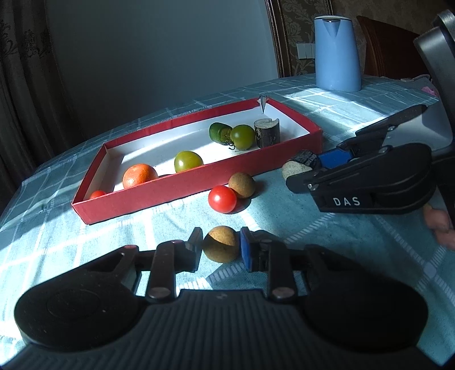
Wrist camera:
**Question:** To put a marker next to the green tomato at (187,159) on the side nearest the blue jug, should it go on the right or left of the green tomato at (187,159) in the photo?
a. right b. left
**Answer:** a

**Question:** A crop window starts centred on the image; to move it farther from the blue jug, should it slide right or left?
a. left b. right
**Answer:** a

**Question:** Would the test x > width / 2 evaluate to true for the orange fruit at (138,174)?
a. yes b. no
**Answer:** b

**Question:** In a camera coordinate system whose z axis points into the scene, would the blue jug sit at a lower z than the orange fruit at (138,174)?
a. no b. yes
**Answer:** a

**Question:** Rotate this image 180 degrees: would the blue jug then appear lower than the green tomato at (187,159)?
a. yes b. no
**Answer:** a

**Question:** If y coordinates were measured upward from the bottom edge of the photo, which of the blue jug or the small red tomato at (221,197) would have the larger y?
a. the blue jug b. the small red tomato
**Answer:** a

